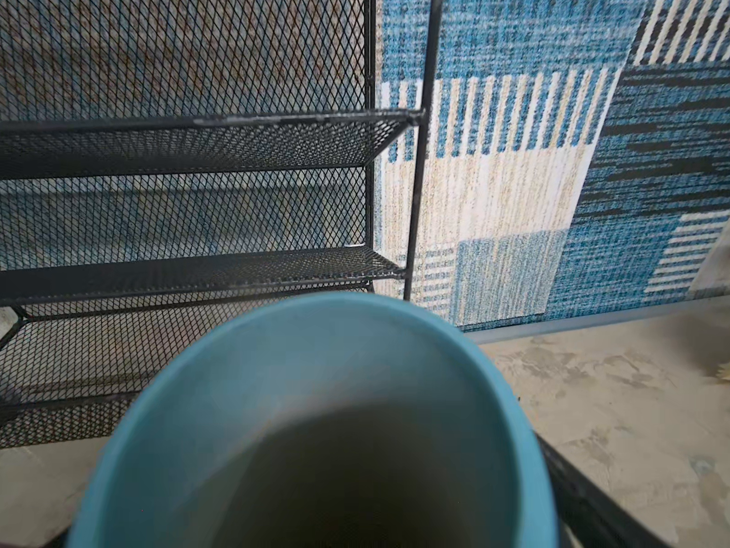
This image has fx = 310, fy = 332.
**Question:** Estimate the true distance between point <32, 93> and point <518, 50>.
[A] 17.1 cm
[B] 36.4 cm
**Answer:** B

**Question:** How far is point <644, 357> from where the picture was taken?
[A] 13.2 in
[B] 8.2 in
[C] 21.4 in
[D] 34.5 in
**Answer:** A

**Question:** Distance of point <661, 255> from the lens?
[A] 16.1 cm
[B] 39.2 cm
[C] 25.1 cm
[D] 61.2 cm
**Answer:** B

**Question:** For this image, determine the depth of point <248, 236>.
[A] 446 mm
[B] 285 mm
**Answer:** B

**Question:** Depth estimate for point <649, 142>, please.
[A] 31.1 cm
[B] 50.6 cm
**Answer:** A

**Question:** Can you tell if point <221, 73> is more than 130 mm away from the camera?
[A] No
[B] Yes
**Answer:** B

